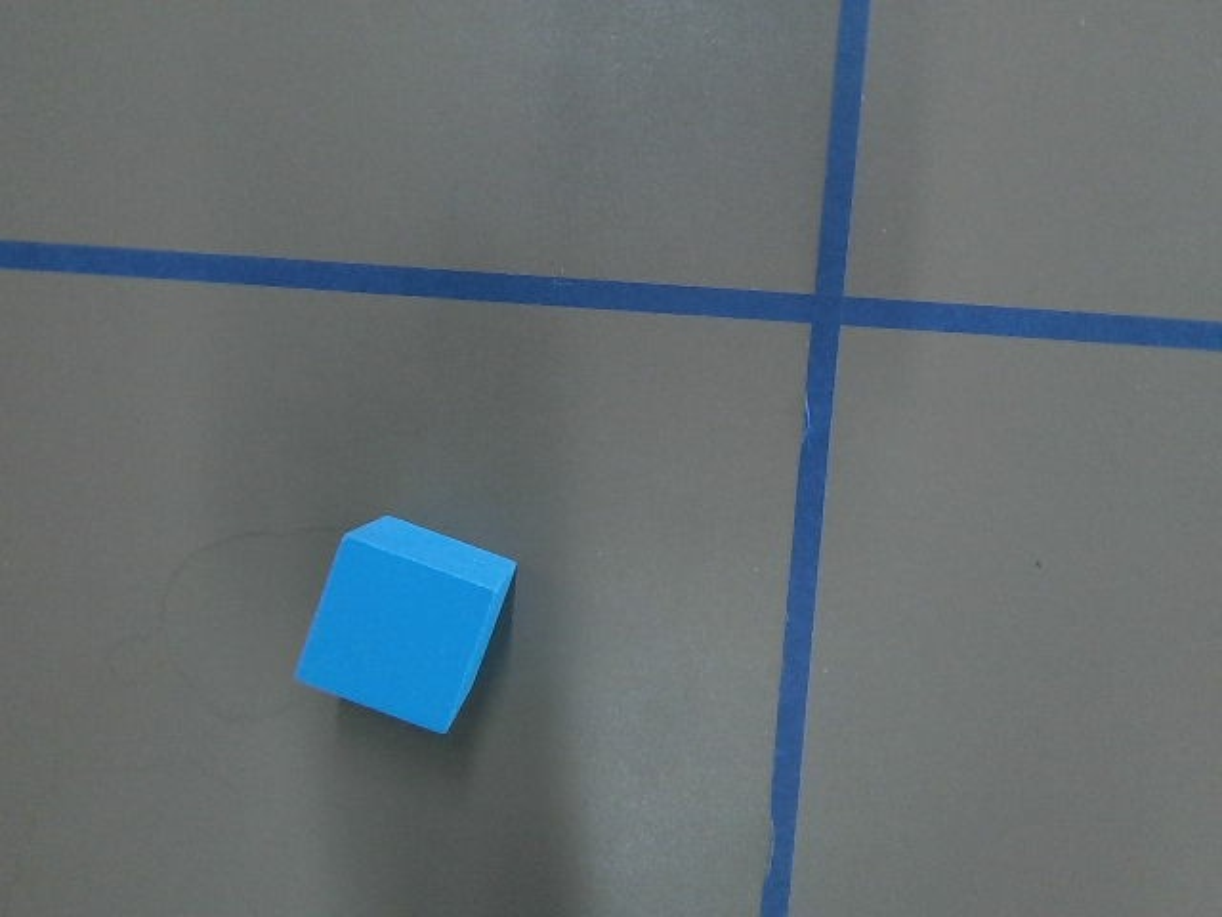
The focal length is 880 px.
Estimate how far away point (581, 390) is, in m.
0.32
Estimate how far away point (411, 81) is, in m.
0.31
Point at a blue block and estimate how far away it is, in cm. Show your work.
Position in the image: (413, 597)
Opposite edges: (324, 591), (484, 649)
Size in the image = sqrt((484 - 324)**2 + (649 - 591)**2) = 170 px
Actual size ~ 5.2 cm
Distance from the camera = focal length * actual size / size in the image = 880 * 5.2 / 170 = 26.9 cm
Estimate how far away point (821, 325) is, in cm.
31.4
